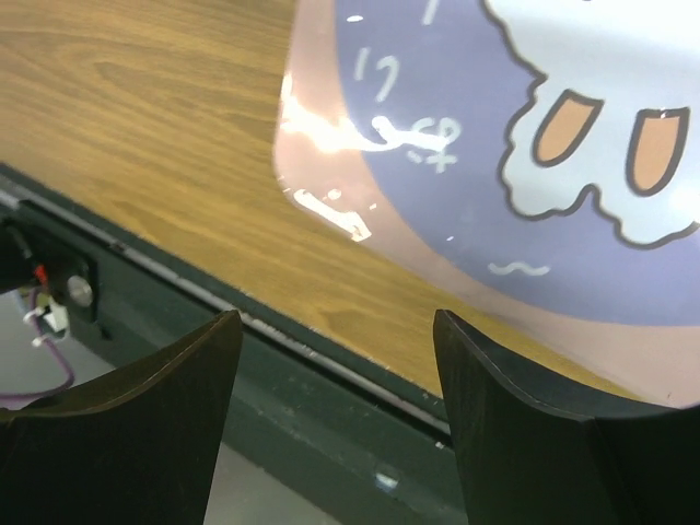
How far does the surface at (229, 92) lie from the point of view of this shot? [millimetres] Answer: 236 millimetres
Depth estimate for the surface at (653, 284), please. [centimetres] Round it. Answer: 12 centimetres
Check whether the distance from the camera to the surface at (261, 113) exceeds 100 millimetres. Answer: yes
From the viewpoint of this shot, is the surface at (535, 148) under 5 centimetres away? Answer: no
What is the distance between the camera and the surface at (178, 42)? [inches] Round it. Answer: 9 inches
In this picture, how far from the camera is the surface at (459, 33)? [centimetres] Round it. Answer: 12 centimetres
